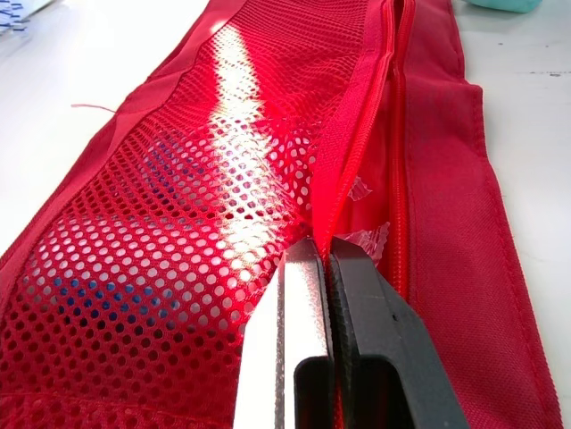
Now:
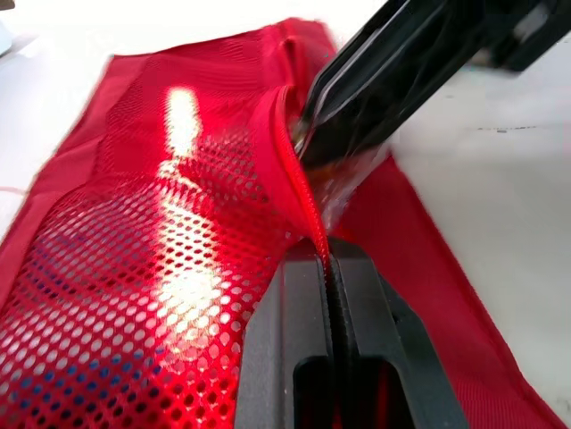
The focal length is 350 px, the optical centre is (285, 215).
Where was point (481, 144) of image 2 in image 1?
[549, 90]
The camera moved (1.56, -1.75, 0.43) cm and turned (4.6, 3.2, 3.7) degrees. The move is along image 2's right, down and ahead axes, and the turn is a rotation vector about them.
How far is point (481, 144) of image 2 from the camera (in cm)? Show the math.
Same point in image 1: (549, 90)
Lens distortion: too large to triangulate
Depth by eye ≈ 16.1 cm
